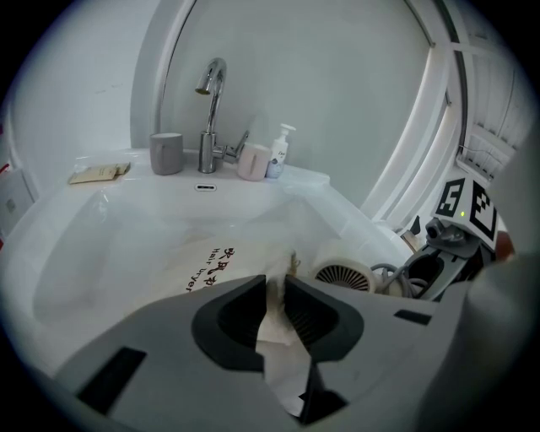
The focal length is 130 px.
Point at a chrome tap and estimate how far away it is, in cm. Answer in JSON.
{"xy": [213, 109], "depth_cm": 22.7}
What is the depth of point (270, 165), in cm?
37.2
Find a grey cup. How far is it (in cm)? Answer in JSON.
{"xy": [167, 152], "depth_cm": 22.1}
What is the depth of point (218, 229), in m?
0.353
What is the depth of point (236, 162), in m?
0.333
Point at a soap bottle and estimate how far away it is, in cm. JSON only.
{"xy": [278, 152], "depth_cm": 35.4}
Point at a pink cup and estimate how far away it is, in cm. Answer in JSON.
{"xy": [252, 161], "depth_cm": 31.1}
